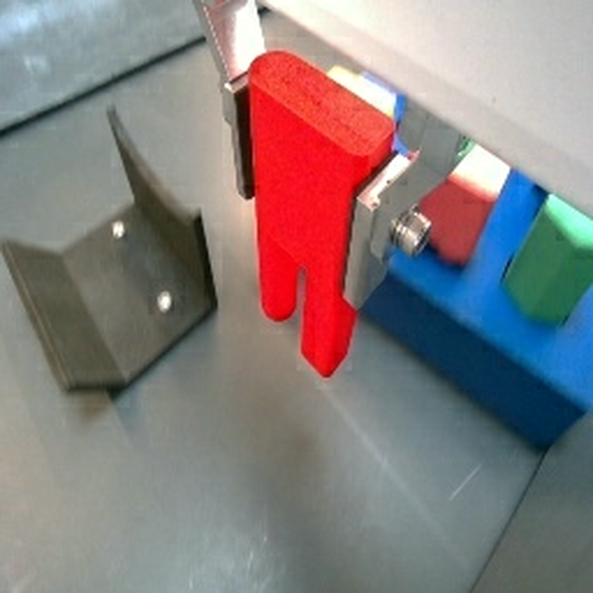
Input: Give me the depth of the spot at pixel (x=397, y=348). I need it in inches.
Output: around 10.4 in
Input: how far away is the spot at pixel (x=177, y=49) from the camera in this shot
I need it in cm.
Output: around 46.1 cm
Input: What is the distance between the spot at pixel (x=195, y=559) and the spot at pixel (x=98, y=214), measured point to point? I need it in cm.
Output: around 24.2 cm
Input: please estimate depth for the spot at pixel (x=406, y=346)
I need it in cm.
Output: around 26.2 cm
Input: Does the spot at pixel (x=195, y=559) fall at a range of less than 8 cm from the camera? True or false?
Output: false
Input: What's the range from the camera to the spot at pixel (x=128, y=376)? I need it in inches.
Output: around 9.7 in
